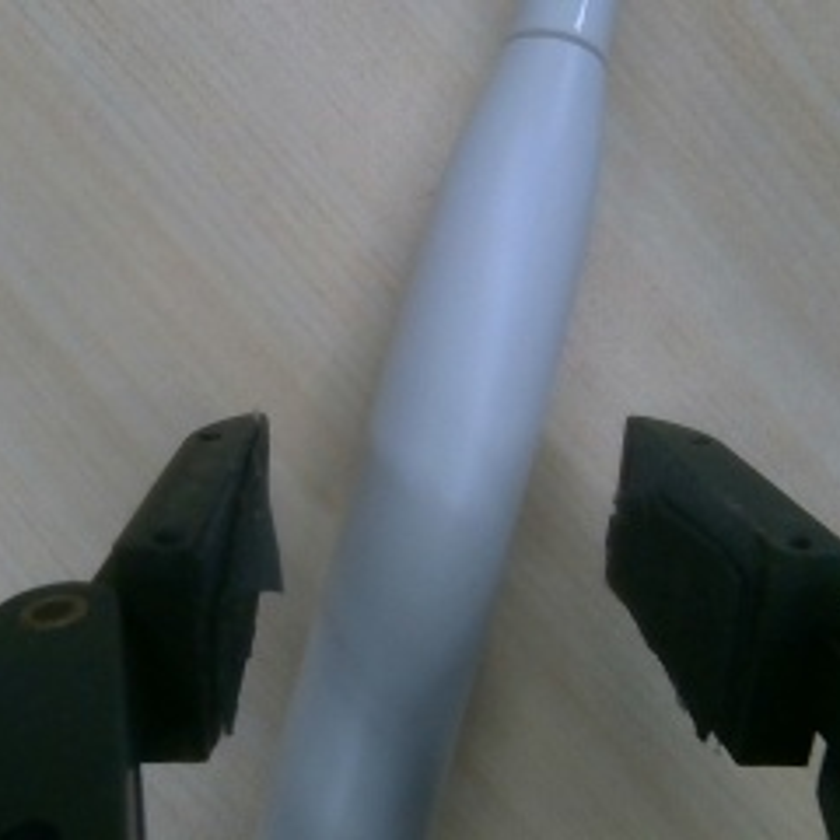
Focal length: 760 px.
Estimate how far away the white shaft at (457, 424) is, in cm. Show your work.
True size: about 2.4 cm
Edge pixels: (375, 402), (534, 446)
Apparent size = sqrt((534 - 375)^2 + (446 - 402)^2) = 165 px
Depth = focal length * true size / apparent size = 760 * 2.4 / 165 = 11.1 cm
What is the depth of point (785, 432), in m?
0.129
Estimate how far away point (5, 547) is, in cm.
13.1
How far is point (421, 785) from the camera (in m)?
0.109
